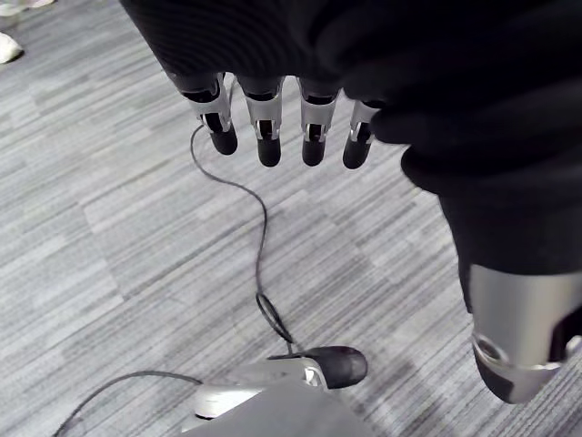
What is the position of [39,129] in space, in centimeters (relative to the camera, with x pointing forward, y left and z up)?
(81.8, 77.8, 28.5)

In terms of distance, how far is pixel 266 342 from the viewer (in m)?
0.515

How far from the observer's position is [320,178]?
69.7cm

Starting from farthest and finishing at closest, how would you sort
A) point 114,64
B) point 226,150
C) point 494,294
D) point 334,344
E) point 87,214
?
1. point 114,64
2. point 87,214
3. point 334,344
4. point 226,150
5. point 494,294

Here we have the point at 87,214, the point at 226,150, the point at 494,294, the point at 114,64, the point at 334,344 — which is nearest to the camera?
the point at 494,294

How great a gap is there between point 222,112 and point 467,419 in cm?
58.5

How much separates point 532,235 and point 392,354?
505 millimetres

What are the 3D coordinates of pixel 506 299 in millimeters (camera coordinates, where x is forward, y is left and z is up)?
(88, -68, -24)

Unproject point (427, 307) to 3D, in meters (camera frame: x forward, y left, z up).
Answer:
(0.533, -0.254, -0.161)

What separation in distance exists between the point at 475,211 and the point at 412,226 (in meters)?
0.595

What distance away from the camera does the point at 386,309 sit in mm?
534

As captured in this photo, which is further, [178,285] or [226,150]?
[178,285]

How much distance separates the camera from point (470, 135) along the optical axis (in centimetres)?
4.5

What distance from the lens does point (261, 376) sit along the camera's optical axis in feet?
0.879

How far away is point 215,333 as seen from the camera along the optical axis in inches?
20.66

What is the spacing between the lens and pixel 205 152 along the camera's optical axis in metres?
0.752

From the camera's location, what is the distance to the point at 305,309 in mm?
540

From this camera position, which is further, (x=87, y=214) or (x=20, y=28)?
(x=20, y=28)

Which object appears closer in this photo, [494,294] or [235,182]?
[494,294]

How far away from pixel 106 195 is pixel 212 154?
281 millimetres

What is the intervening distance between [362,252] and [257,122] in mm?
480

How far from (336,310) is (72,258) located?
59.2cm

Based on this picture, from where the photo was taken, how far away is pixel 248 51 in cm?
6.4
